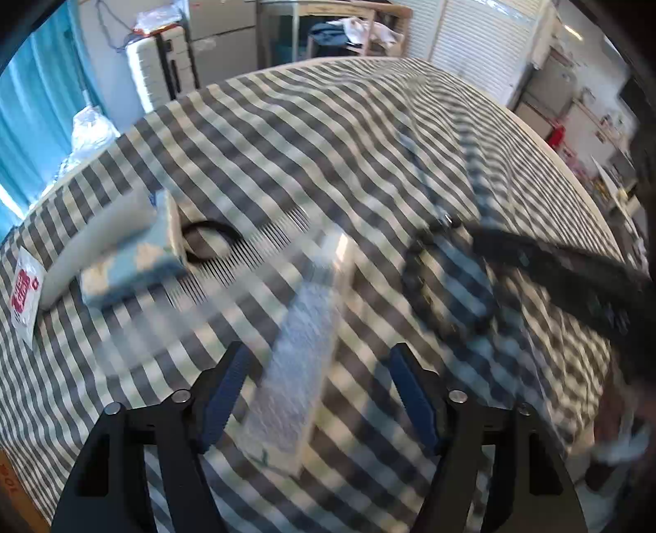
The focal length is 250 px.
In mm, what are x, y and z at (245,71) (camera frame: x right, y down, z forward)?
(-477, -1195, 1134)

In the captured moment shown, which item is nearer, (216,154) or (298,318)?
(298,318)

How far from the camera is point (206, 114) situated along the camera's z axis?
14.7cm

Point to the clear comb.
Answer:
(245, 254)

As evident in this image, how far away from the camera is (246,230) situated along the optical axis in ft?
0.455

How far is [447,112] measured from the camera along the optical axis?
9.52 inches

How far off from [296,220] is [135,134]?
0.142 meters

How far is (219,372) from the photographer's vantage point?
0.080 meters

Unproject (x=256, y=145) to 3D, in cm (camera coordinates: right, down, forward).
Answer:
(-4.7, -8.2, 15.2)

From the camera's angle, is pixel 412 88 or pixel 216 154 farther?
pixel 412 88

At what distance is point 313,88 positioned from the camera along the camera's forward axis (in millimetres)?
176

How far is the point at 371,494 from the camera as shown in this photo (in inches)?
3.37

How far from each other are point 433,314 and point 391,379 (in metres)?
0.046

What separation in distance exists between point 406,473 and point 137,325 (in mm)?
164

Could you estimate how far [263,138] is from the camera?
6.04 inches

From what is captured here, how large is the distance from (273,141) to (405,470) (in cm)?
21.2

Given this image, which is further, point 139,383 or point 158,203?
point 158,203

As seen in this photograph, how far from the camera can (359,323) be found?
0.412ft

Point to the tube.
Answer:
[303, 352]
